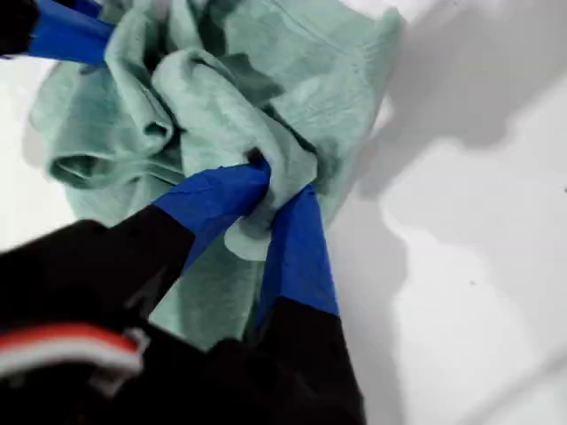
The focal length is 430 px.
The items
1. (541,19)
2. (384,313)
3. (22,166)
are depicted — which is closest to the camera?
(541,19)

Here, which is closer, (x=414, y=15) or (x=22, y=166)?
(x=414, y=15)

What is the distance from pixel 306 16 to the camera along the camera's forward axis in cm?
19.0

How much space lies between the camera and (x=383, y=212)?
0.205 m

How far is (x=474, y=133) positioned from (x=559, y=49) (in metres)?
0.044

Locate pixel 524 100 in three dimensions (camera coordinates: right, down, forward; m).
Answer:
(0.099, -0.046, 0.179)

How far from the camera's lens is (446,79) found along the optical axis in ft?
0.626

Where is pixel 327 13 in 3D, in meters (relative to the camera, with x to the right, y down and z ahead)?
(0.020, -0.085, 0.187)

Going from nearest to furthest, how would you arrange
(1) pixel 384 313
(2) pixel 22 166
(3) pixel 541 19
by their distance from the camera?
1. (3) pixel 541 19
2. (1) pixel 384 313
3. (2) pixel 22 166

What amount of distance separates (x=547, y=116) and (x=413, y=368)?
12.3 cm

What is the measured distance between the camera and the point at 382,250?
20.7 cm

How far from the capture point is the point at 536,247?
0.590 ft

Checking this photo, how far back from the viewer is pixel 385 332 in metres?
0.208

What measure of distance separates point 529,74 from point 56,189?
28.6 centimetres

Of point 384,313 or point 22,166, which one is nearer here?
point 384,313

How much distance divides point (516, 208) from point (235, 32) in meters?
0.146

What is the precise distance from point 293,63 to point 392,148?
0.059 m

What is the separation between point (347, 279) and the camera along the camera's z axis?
215 mm

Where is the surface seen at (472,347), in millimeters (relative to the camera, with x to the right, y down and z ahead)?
(84, 59, 192)

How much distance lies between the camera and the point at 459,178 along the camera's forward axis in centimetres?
19.1

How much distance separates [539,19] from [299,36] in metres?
0.097

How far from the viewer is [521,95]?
0.588 feet

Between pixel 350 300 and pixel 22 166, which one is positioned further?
pixel 22 166
